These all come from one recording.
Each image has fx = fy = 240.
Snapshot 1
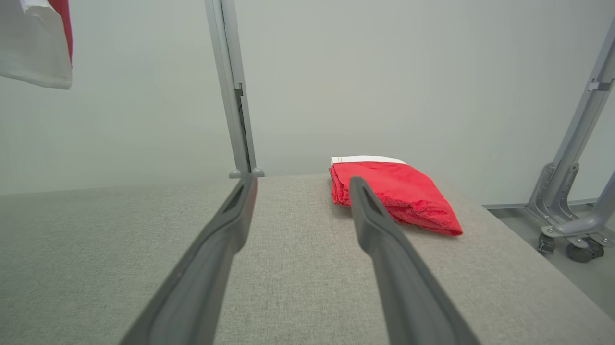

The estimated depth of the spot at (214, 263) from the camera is 6.6cm.
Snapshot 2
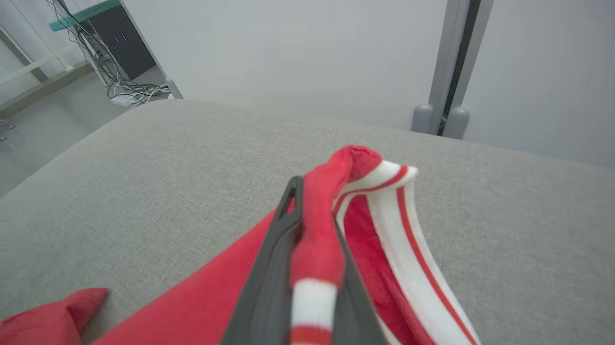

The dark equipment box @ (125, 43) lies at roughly 164.7cm from the camera.
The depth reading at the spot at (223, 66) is 73.3cm.
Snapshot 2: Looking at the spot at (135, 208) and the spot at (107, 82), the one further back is the spot at (107, 82).
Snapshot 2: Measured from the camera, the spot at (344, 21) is 46.3cm away.
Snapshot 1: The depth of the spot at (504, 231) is 29.9cm.
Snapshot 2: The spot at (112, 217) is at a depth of 25.7cm.
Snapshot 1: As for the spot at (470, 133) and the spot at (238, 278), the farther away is the spot at (470, 133).
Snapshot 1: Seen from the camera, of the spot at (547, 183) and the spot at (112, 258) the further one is the spot at (547, 183).
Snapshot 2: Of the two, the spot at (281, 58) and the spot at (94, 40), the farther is the spot at (94, 40).
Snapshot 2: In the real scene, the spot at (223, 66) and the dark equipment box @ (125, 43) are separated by 151.1cm, point to point.
